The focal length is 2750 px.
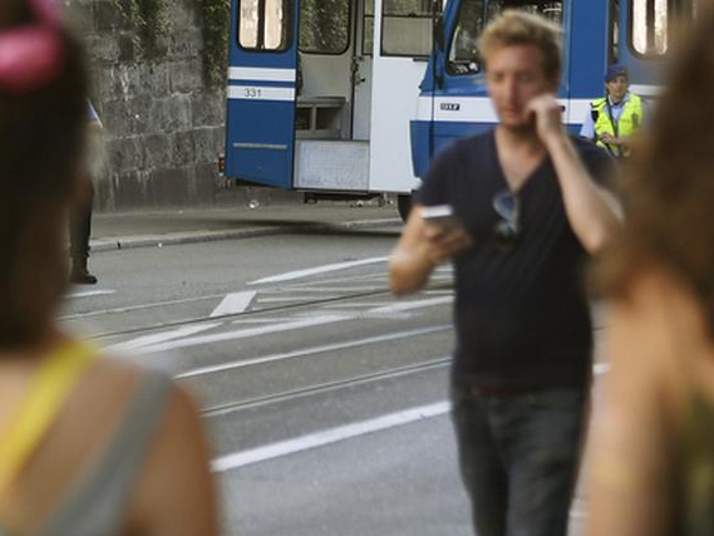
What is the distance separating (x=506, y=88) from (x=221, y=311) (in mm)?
12207

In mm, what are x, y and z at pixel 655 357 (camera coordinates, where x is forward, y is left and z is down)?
(2558, -274, 82)

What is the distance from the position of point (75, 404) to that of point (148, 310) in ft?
52.0

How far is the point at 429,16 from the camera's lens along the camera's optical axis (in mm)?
29943

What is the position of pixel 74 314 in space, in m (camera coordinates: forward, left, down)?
(17.94, 1.84, 0.30)

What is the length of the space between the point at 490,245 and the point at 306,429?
20.5ft

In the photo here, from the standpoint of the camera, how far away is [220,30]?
36.3 meters

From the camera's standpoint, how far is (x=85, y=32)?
32766mm

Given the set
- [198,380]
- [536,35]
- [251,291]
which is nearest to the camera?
[536,35]

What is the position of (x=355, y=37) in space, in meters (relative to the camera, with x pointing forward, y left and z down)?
(30.70, 0.02, -2.57)

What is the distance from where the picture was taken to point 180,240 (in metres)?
27.5

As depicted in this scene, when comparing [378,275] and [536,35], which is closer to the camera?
[536,35]

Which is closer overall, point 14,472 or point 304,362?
point 14,472

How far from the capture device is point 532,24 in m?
6.54

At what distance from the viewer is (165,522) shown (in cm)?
255

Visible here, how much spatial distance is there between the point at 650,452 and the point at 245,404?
426 inches

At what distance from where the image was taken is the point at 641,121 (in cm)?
2387

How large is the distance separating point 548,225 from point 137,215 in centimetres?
2627

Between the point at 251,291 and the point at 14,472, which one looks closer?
the point at 14,472

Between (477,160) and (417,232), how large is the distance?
345 millimetres

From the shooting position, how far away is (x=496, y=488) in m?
6.36

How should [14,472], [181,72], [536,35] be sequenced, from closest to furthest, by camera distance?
[14,472] < [536,35] < [181,72]

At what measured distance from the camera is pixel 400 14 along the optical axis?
29779 mm
